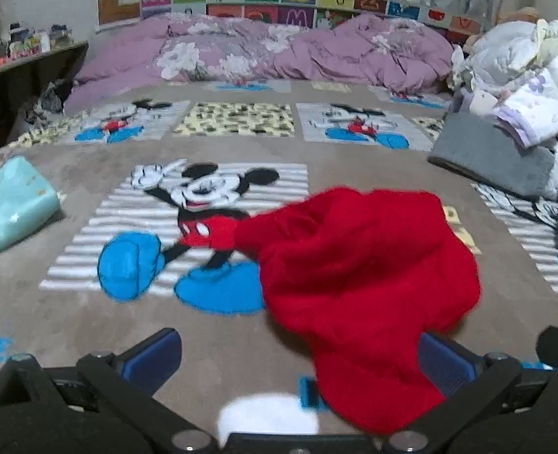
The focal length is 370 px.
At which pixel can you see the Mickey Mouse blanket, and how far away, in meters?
(225, 339), 0.301 meters

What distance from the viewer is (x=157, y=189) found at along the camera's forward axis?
0.54m

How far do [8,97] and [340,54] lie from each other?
188.0 centimetres

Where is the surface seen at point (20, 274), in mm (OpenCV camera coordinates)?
(-305, 51, 352)

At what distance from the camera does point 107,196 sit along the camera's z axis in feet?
1.70

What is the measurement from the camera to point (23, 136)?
82.7cm

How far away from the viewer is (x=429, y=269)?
25.8cm

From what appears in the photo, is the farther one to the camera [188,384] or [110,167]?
[110,167]

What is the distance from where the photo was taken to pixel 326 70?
53.50 inches

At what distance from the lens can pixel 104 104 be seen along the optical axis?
1055 millimetres

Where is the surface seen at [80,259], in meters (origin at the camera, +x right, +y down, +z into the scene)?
(-0.231, 0.035, 0.381)

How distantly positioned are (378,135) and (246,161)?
13.29 inches

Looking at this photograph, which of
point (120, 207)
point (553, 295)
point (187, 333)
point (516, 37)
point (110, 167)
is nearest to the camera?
point (187, 333)

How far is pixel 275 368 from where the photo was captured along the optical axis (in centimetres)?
27.7

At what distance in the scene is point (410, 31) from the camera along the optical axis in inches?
54.04

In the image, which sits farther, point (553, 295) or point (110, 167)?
point (110, 167)

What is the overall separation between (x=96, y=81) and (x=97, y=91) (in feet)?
0.40

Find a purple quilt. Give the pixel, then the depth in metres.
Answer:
(260, 47), 1.383 metres

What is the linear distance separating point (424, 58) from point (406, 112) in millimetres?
517

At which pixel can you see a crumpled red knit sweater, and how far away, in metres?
(362, 275), 0.259 metres
